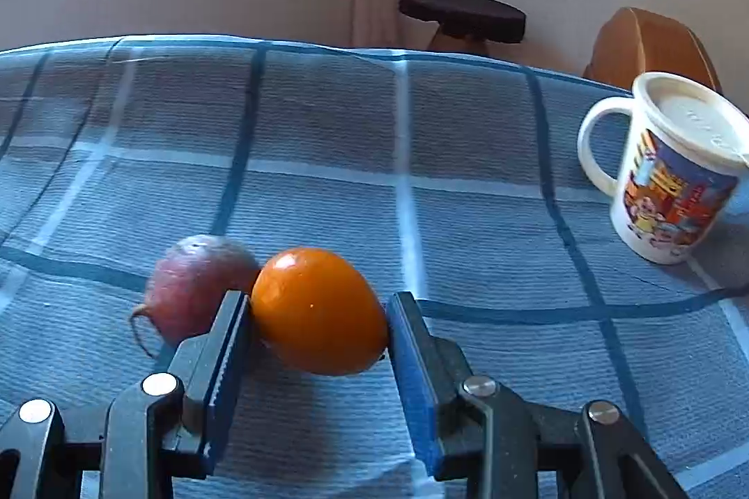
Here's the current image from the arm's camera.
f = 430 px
For moving the mug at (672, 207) to the orange fruit at (316, 308), state the direction in the image: up or down.
down
Which direction, right or left, would a robot push the orange fruit at (316, 308) to get it to the mug?
right
To get to the orange fruit at (316, 308), which way along the depth axis does the mug move, closer to the camera or farther from it?
closer
I need to know whether the orange fruit at (316, 308) is narrow enough for fingers that open to 80 mm. Is it?
Yes.
